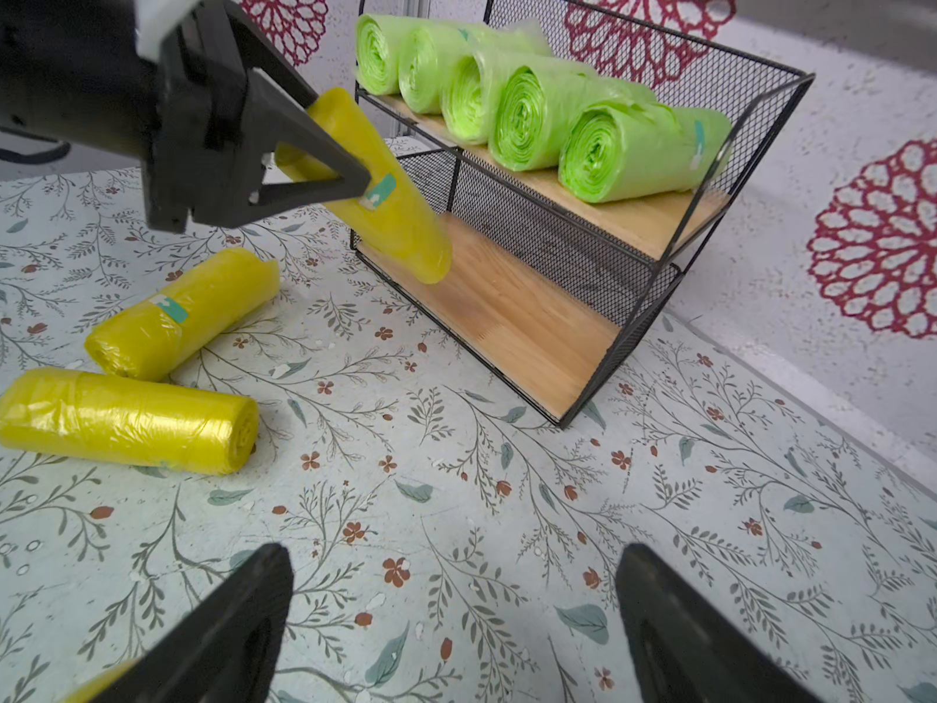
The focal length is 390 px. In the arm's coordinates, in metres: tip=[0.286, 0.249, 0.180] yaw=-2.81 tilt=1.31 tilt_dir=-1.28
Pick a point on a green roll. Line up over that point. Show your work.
Green roll: at (639, 150)
Where the gripper would land: (402, 700)
Error right in the image: about 0.101 m
Error up in the image: about 0.208 m
Image right, in the arm's axes = (cos(yaw), sin(yaw)) = (cos(-2.81), sin(-2.81)) = (-0.946, -0.326)
Image up, in the arm's axes = (-sin(yaw), cos(yaw)) = (0.326, -0.946)
Move = error right * image right + error up * image up = 0.101 * (-0.946, -0.326) + 0.208 * (0.326, -0.946) = (-0.028, -0.230) m
Goal = tip + move = (0.286, 0.249) + (-0.028, -0.230) = (0.258, 0.019) m
Distance to move = sqrt((-0.028)^2 + (-0.230)^2) = 0.232 m
Lined up before the move (within 0.02 m)? 0.232 >= 0.02, so no
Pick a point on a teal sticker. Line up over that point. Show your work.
Teal sticker: at (162, 301)
Where the gripper would land: (402, 700)
Error right in the image: about -0.204 m
Error up in the image: about 0.197 m
Image right, in the arm's axes = (cos(yaw), sin(yaw)) = (cos(-2.81), sin(-2.81)) = (-0.946, -0.326)
Image up, in the arm's axes = (-sin(yaw), cos(yaw)) = (0.326, -0.946)
Move = error right * image right + error up * image up = -0.204 * (-0.946, -0.326) + 0.197 * (0.326, -0.946) = (0.257, -0.120) m
Goal = tip + move = (0.286, 0.249) + (0.257, -0.120) = (0.543, 0.129) m
Distance to move = sqrt(0.257^2 + (-0.120)^2) = 0.284 m
Lined up before the move (within 0.02 m)? 0.284 >= 0.02, so no
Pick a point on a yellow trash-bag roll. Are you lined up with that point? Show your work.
Yellow trash-bag roll: at (143, 343)
Where the gripper would land: (402, 700)
Error right in the image: about -0.202 m
Error up in the image: about 0.164 m
Image right, in the arm's axes = (cos(yaw), sin(yaw)) = (cos(-2.81), sin(-2.81)) = (-0.946, -0.326)
Image up, in the arm's axes = (-sin(yaw), cos(yaw)) = (0.326, -0.946)
Move = error right * image right + error up * image up = -0.202 * (-0.946, -0.326) + 0.164 * (0.326, -0.946) = (0.245, -0.089) m
Goal = tip + move = (0.286, 0.249) + (0.245, -0.089) = (0.531, 0.160) m
Distance to move = sqrt(0.245^2 + (-0.089)^2) = 0.261 m
Lined up (within 0.02 m)? 0.261 >= 0.02, so no
